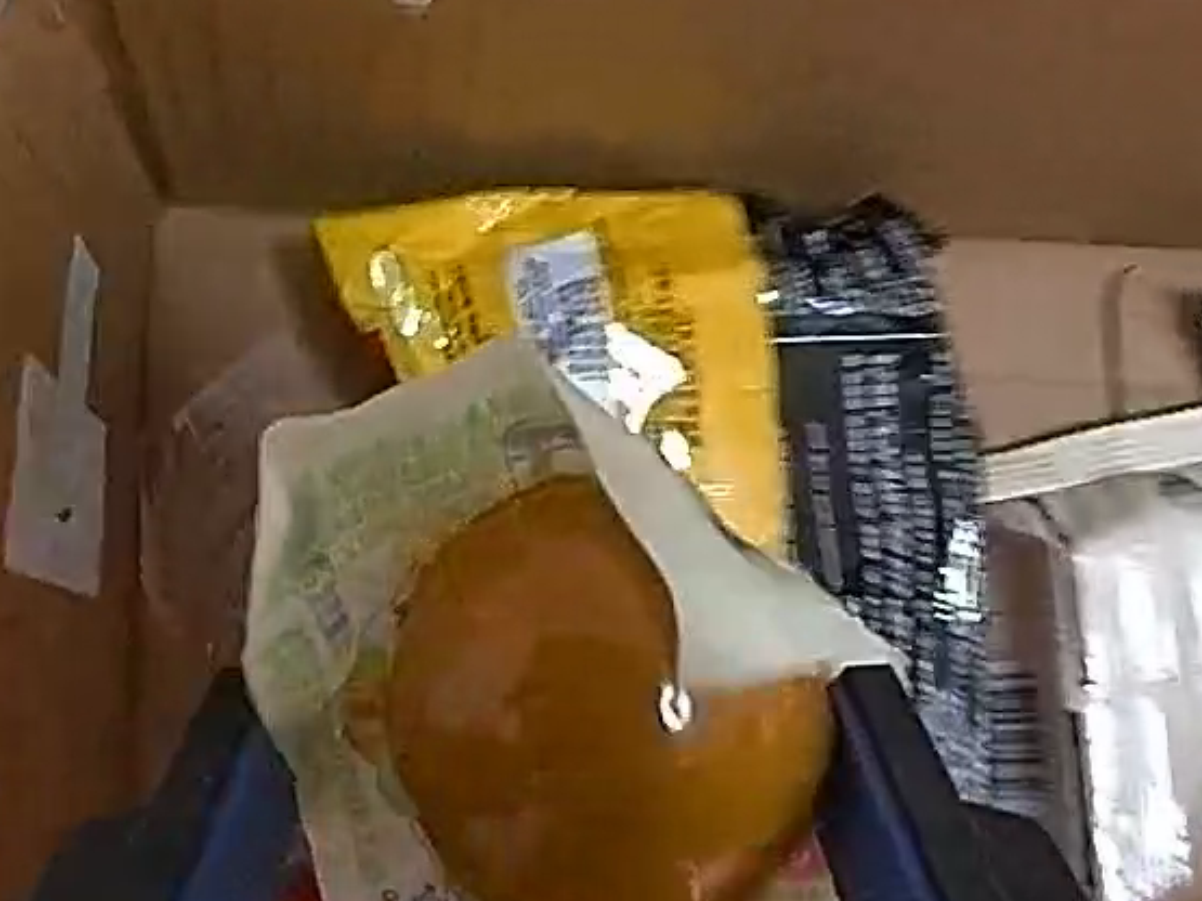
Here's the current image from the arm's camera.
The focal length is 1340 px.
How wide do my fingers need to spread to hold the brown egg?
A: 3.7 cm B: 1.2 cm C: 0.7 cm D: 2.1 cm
A: 3.7 cm
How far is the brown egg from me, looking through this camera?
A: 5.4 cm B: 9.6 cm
B: 9.6 cm
